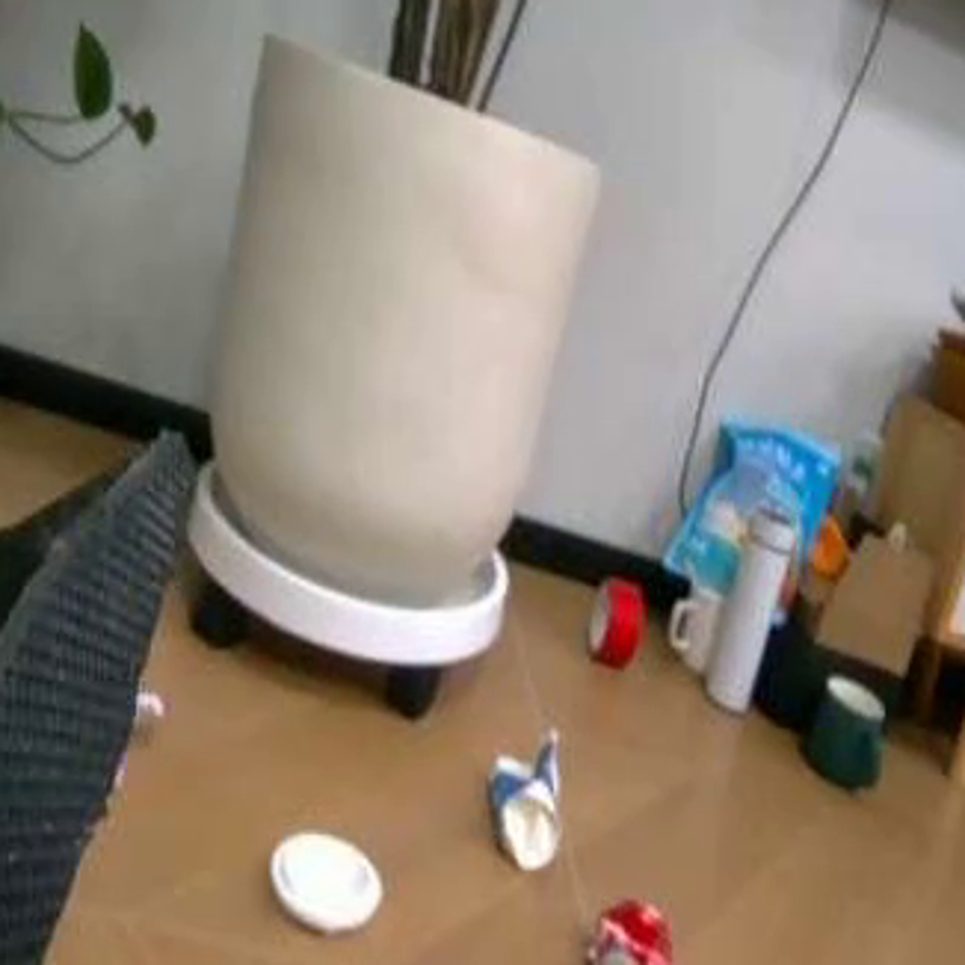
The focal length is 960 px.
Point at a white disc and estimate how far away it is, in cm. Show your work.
Location: (324, 880)
Endpoints: (272, 856), (375, 908)
Span in pixels = √((375 - 272)² + (908 - 856)²) = 115 px
Physical span ≈ 9.3 cm
Depth = focal length × physical span / span in pixels = 960 × 9.3 / 115 = 77.6 cm
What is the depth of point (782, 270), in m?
1.551
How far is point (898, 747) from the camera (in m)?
1.458
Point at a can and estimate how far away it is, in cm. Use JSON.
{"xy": [629, 960], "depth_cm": 78.8}
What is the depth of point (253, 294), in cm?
102.6
